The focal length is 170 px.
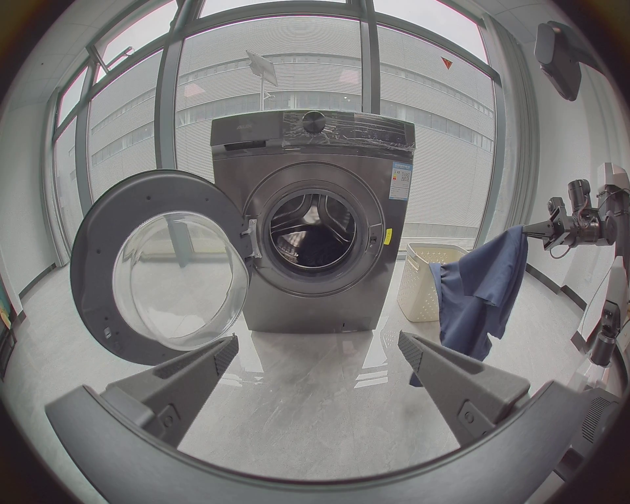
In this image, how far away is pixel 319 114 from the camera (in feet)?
1.175

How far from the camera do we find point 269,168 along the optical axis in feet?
1.402

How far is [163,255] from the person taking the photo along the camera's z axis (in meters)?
0.263

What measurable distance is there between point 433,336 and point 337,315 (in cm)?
51.4

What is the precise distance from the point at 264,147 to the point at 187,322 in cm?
48.0

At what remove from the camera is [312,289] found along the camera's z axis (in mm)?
609

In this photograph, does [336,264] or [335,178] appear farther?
[336,264]

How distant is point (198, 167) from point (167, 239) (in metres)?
1.159

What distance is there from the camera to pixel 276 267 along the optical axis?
0.569 meters

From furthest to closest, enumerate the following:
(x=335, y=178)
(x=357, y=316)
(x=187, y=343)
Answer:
(x=357, y=316)
(x=335, y=178)
(x=187, y=343)

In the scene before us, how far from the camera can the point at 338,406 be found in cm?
44.2

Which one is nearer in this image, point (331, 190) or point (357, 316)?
point (331, 190)

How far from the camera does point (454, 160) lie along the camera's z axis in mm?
1111

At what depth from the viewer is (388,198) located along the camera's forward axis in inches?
18.50

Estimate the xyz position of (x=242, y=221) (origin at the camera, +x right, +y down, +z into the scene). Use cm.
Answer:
(-19.7, -8.0, 44.1)

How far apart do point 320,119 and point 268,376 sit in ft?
2.756

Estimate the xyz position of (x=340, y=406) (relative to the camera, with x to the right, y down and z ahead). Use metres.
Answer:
(0.085, 0.519, 0.443)
